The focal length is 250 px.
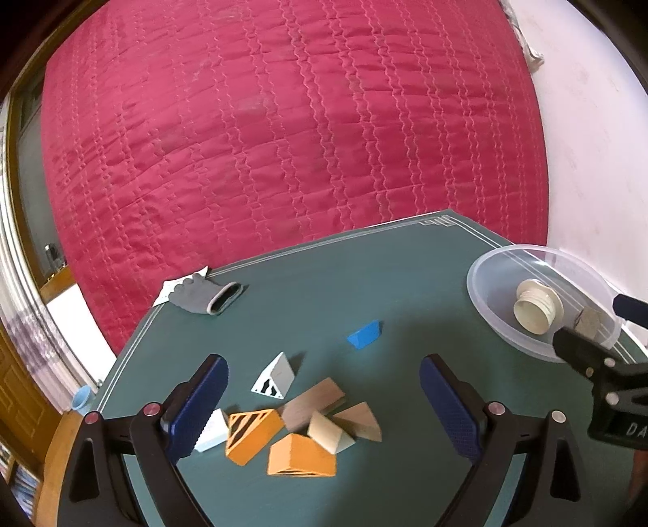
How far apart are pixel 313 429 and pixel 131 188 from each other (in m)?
0.690

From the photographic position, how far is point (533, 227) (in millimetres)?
630

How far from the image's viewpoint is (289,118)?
1.507ft

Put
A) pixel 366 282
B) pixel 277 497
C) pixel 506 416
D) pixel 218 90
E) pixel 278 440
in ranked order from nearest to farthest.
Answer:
pixel 506 416 → pixel 277 497 → pixel 278 440 → pixel 366 282 → pixel 218 90

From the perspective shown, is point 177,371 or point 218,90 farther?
point 218,90

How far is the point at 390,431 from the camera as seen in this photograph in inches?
6.83

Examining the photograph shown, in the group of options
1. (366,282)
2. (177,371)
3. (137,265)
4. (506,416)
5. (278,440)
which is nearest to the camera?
(506,416)

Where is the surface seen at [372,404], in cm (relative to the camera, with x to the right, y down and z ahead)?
(4.1, 10.6, 20.1)

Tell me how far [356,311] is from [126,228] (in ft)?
2.120

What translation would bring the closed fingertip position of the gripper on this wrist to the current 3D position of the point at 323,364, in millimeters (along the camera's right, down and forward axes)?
(-2, 50, 127)

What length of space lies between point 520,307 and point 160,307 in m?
0.643

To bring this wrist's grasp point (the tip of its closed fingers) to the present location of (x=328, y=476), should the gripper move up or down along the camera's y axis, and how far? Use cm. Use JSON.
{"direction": "down", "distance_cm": 11.2}

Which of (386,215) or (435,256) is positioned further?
(386,215)

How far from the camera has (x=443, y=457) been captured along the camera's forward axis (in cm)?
14.0

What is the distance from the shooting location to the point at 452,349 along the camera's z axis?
22.7cm

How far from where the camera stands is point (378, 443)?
0.167 metres

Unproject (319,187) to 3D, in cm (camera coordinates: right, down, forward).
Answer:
(-1.6, -22.5, 54.4)

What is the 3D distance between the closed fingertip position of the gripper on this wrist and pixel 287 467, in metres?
0.098

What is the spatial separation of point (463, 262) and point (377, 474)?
33.2cm

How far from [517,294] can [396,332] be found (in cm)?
15.0

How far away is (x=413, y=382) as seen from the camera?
0.209m

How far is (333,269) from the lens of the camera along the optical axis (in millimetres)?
437

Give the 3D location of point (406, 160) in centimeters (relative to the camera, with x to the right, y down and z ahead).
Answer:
(19.6, -30.2, 52.9)

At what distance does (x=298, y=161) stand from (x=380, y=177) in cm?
19.5

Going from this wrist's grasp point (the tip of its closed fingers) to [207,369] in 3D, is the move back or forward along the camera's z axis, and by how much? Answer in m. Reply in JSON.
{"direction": "back", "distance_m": 0.039}

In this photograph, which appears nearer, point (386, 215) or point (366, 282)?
point (366, 282)

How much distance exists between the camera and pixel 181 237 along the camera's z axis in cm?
54.6
